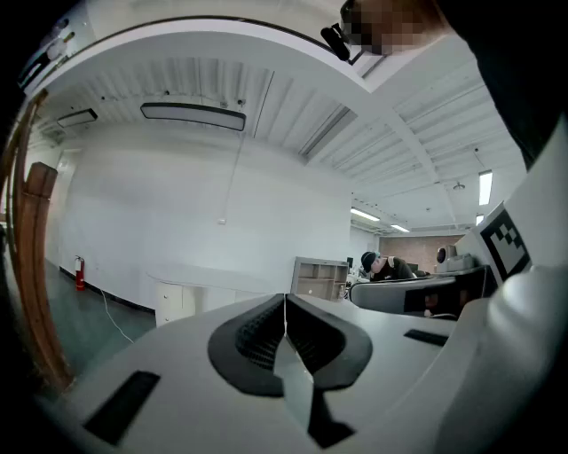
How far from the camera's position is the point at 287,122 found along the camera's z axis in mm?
1200

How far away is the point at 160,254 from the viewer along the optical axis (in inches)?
40.80

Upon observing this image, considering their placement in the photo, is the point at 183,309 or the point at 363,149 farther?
the point at 363,149

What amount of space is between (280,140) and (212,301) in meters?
2.02

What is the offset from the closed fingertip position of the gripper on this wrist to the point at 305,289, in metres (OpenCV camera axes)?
(0.270, 0.748, 1.527)

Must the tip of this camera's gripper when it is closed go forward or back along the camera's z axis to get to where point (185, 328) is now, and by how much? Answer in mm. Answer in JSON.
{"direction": "back", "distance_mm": 59}

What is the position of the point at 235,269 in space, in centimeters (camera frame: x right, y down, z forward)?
(-51.0, 43.2, 132.3)

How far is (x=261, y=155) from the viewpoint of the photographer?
1.39 m

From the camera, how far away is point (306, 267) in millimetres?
1643

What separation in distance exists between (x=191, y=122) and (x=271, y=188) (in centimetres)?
118.9

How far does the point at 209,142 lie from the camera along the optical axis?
116.5 cm

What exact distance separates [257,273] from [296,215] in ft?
2.61

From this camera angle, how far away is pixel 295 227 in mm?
1563

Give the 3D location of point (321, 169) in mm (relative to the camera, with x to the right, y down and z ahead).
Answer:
(508, -795, 1701)

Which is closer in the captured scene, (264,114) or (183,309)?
(183,309)

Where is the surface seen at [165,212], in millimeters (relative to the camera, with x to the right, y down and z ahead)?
(-1158, -153, 1049)

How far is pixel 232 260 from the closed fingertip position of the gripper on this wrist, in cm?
134.8

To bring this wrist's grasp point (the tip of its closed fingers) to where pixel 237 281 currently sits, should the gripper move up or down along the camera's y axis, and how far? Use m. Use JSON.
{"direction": "down", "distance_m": 0.522}

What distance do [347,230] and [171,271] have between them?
2257 millimetres

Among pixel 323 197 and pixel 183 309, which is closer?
pixel 183 309

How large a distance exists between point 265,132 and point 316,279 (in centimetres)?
193.6

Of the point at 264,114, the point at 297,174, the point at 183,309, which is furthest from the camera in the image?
the point at 297,174

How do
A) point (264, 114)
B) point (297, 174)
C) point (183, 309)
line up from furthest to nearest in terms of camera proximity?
point (297, 174) → point (264, 114) → point (183, 309)

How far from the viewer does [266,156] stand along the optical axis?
1.41m

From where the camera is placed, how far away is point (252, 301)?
0.09m

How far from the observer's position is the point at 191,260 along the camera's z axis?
116.2 centimetres

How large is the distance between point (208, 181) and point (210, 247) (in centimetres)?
67.0
